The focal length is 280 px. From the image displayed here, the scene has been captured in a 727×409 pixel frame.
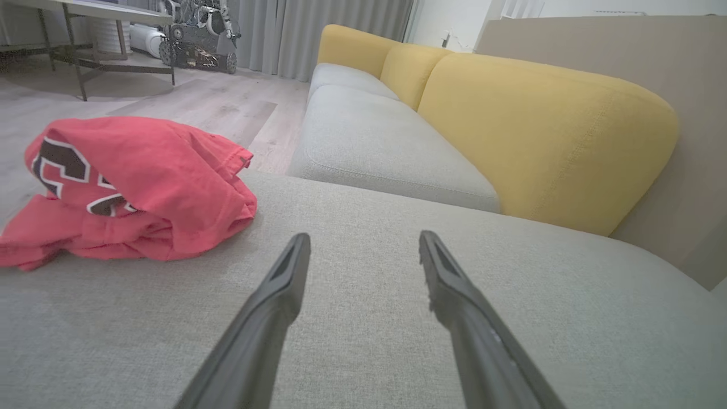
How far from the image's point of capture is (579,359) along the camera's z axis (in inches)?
10.63

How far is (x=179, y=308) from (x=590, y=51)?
137.7cm

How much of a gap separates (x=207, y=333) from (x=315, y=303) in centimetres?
8.9

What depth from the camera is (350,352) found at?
0.225m

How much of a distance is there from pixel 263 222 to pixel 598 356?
1.298 ft

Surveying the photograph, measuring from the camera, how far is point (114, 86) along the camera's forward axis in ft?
5.576

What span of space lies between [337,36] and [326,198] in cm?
271.2

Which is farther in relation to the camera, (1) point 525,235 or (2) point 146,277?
(1) point 525,235

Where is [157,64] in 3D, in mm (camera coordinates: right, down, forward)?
(-1877, -1381, 2431)

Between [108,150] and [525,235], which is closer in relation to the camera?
[108,150]

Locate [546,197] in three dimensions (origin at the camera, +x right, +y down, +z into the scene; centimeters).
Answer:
(46.6, -4.7, 70.0)

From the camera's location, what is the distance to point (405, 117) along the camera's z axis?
3.818ft

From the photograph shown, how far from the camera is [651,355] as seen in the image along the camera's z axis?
298 mm

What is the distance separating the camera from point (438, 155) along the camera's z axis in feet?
2.656

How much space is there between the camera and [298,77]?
3449 mm

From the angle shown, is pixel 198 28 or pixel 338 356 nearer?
pixel 338 356

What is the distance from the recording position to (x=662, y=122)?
60.2cm
